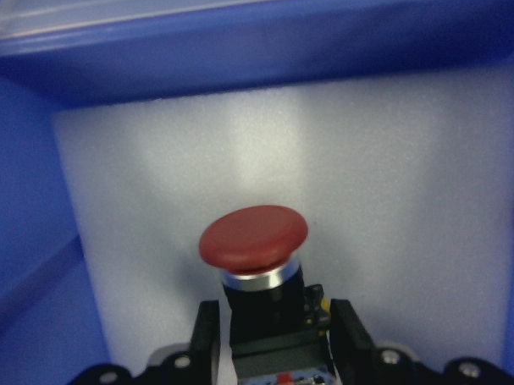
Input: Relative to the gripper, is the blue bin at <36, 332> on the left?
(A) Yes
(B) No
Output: A
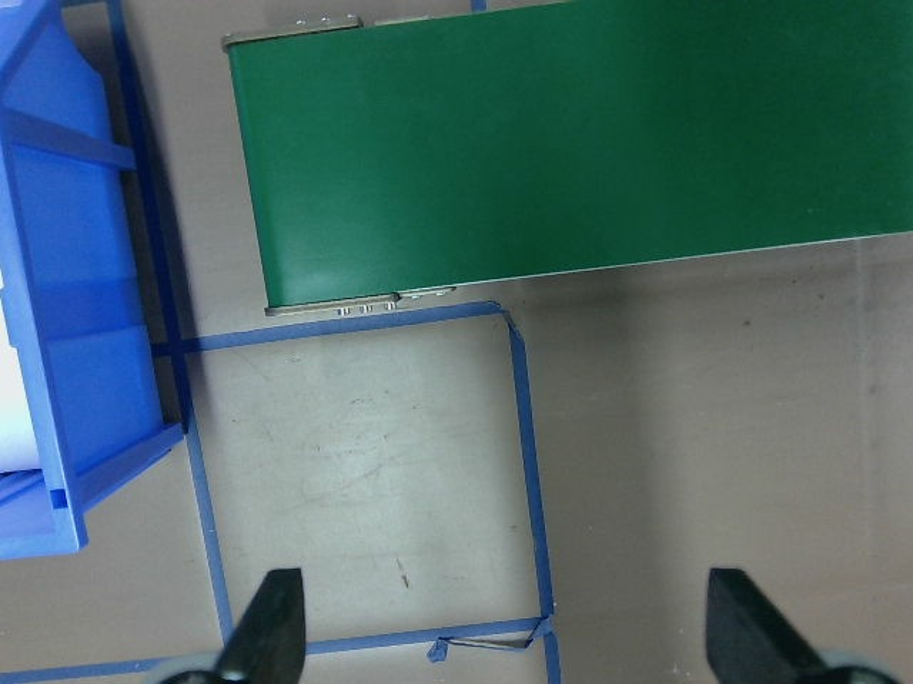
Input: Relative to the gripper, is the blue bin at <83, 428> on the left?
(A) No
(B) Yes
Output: B
